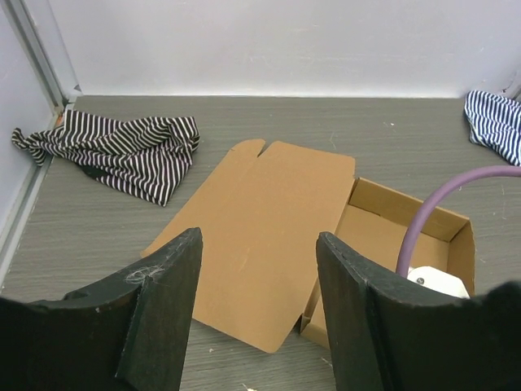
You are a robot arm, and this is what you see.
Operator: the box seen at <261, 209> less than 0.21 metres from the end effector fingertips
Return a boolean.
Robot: false
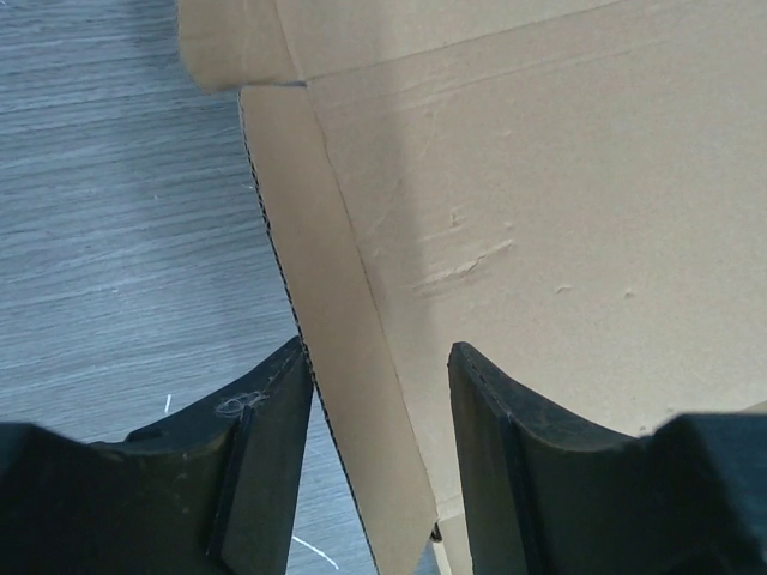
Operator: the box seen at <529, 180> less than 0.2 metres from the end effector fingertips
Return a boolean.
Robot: true
